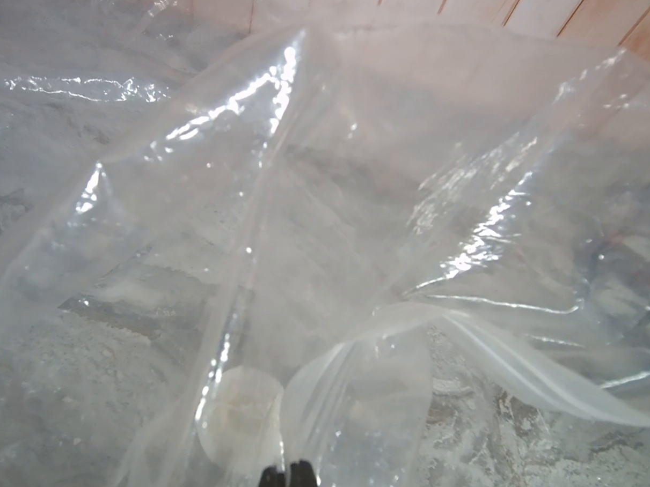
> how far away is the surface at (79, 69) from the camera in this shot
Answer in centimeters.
The surface at (79, 69) appears at a camera distance of 31.6 cm.
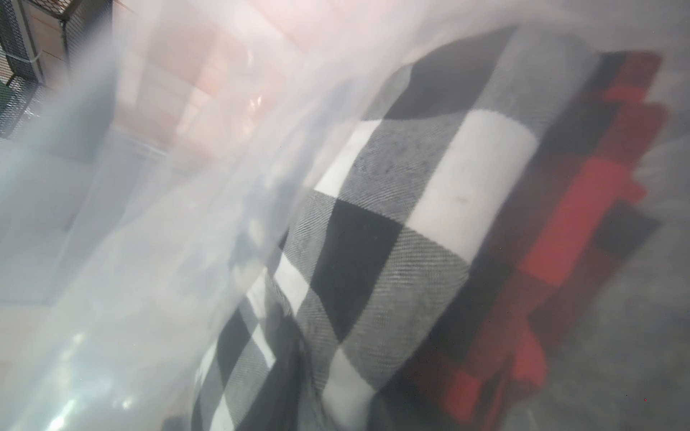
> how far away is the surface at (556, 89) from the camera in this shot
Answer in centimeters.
The surface at (556, 89) appears at a camera distance of 6.6 cm.
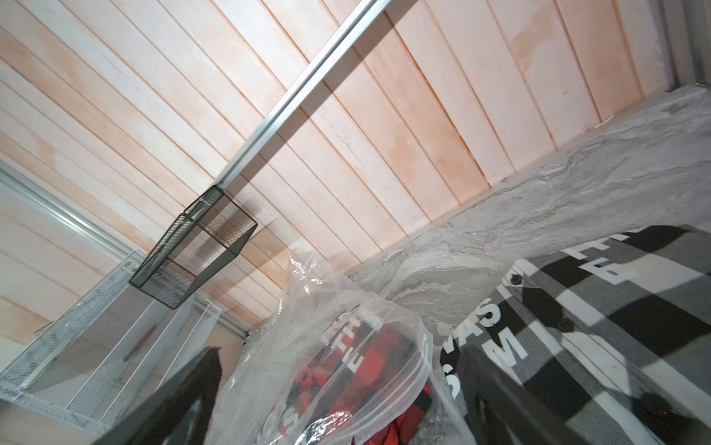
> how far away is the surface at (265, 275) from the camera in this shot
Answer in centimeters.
The surface at (265, 275) appears at a camera distance of 75.9 cm.
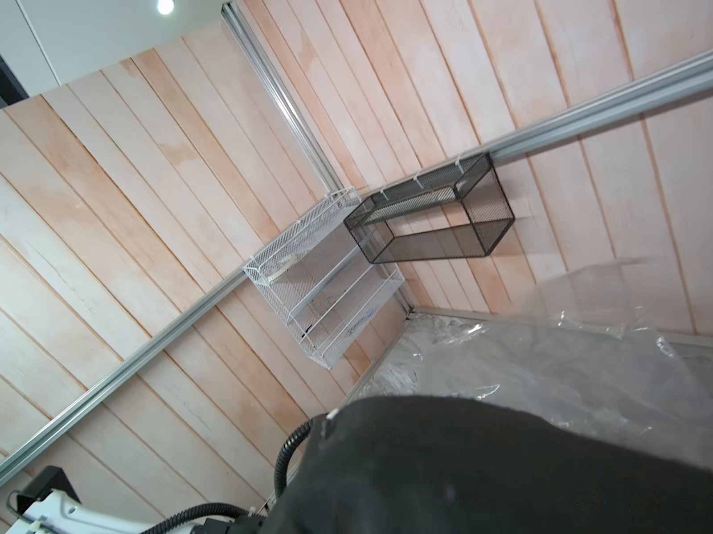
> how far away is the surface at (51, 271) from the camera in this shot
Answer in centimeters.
The surface at (51, 271) appears at a camera distance of 55.6 cm.
